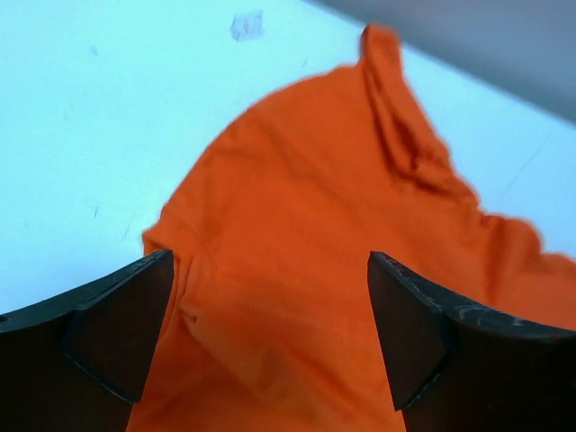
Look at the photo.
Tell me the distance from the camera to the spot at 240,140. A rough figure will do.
It's 26 cm away.
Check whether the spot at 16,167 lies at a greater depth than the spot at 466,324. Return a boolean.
True
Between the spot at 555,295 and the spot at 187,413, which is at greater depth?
The spot at 555,295 is further.
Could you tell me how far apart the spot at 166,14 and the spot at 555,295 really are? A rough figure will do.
That's roughly 40 cm.
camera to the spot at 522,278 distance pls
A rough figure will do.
Roughly 29 cm.
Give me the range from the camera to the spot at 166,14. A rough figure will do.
Roughly 29 cm.
